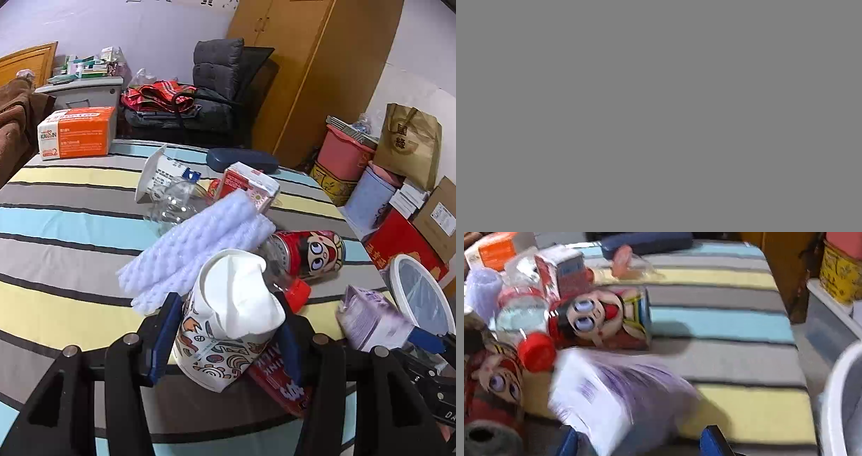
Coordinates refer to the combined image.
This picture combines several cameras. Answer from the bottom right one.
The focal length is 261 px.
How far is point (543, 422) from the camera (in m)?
0.183
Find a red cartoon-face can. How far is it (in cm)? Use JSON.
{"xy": [604, 317], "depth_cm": 19.6}
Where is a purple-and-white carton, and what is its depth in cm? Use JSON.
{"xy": [617, 399], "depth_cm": 11.2}
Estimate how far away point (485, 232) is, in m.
0.795
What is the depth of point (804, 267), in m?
0.759
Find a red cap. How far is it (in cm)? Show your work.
Location: (534, 351)
Endpoints: (534, 332), (539, 372)
Size in pixels = √((539 - 534)² + (372 - 332)²) = 40 px
True size ≈ 3.1 cm
Distance = focal length · true size / size in pixels = 261 · 3.1 / 40 = 20.2 cm
